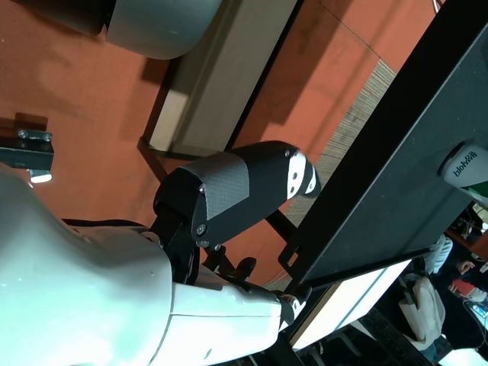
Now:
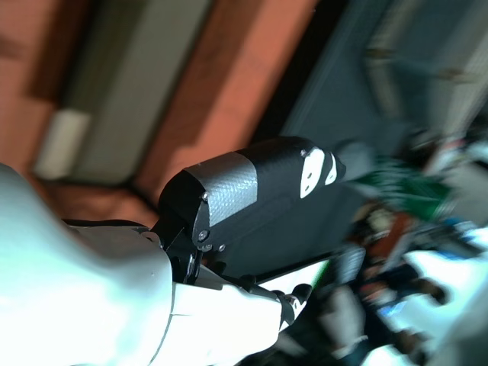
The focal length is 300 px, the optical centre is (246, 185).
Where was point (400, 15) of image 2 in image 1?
out of view
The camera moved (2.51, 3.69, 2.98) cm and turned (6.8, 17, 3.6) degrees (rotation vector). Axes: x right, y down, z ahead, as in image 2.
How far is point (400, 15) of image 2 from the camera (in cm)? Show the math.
In image 1: out of view, so can't triangulate
Depth by eye ≈ 30.5 cm
